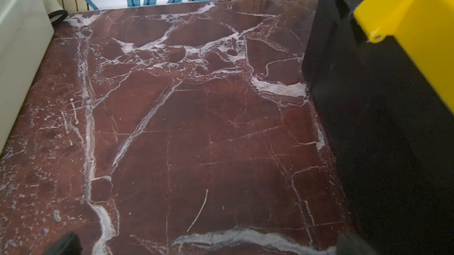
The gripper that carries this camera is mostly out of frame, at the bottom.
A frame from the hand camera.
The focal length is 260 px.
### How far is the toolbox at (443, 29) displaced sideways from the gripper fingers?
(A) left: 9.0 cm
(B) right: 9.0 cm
(B)

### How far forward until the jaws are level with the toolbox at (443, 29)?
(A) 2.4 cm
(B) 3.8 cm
(B)

